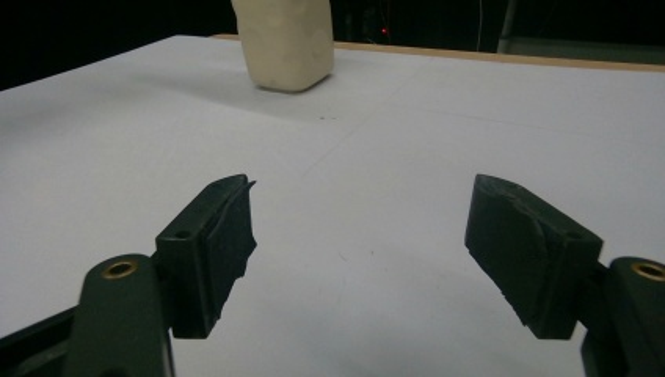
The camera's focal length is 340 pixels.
[request] So how far away from us is the spot at pixel (25, 156) in this picture, in cm? Round it.
[reply] Around 31 centimetres.
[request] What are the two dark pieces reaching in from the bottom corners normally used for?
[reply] Gripping and holding objects
[request] Give the depth of the point near (284, 41) relative to the camera. I need it in cm. Round it.
[reply] Around 33 centimetres.
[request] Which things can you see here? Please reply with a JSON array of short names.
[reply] ["two dark gripper fingers", "white tabletop", "beige object with rounded corners", "small red light"]
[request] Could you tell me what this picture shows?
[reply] A robot gripper's two dark fingers are held open over a white surface, with a beige, round-cornered object standing near the far edge against a dark background.
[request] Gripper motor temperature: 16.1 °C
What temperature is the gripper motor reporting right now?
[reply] The gripper motor is reporting 16.1 °C.
[request] I'd like to know which is nearer the camera: the spot at pixel (196, 231) or the spot at pixel (577, 203).
[reply] The spot at pixel (196, 231).
